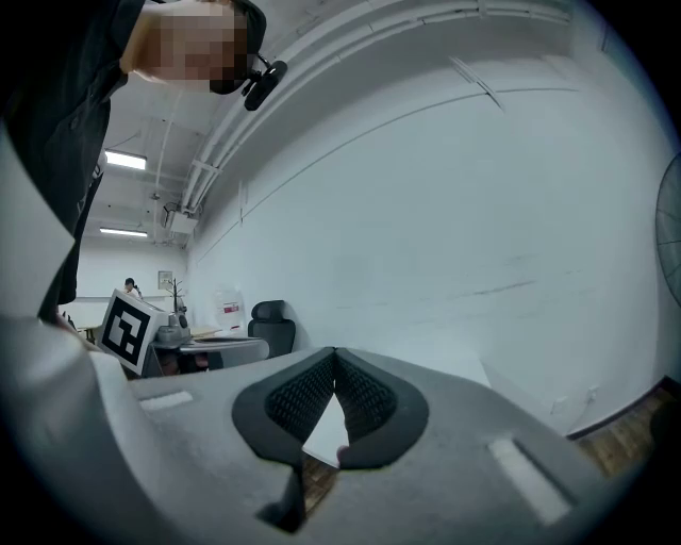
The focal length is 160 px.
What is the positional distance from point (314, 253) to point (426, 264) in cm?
71.1

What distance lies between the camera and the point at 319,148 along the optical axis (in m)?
1.131

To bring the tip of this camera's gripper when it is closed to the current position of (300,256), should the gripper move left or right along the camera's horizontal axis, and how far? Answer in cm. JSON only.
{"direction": "left", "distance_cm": 26.4}

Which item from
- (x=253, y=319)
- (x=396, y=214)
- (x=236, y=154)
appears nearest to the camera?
(x=396, y=214)

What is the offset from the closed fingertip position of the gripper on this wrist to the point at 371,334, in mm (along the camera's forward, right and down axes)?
(747, 204, 312)

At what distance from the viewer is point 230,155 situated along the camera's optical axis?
1.438 m

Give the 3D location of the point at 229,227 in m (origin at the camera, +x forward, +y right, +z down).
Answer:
(2.020, -1.539, -0.609)

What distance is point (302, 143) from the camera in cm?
125.6

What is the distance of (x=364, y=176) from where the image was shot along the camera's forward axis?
909mm

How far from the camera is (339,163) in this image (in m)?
1.014

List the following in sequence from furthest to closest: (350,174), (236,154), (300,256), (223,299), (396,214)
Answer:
1. (236,154)
2. (223,299)
3. (300,256)
4. (350,174)
5. (396,214)

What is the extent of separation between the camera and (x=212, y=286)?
7.958ft

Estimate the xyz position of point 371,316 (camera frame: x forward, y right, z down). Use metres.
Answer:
(0.859, 0.194, 0.260)

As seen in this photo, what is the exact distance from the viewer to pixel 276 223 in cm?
138.4

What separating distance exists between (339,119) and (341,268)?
47.98 inches

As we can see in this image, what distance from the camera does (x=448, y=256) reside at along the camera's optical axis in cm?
65.5

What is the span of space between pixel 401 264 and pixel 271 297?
1134mm

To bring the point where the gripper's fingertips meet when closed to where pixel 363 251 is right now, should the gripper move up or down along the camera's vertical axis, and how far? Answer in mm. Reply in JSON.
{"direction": "up", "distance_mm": 155}

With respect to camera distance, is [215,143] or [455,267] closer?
[455,267]

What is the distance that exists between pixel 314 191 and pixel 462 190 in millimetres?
956

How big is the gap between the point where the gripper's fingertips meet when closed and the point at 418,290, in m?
0.744

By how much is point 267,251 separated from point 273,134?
1.501m

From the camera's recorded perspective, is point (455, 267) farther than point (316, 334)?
No

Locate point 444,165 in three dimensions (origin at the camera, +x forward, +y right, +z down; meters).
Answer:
(0.651, 0.553, -0.537)

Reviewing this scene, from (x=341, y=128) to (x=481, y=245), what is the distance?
1.258m

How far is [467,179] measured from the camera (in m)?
0.591

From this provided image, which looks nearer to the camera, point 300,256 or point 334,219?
point 334,219
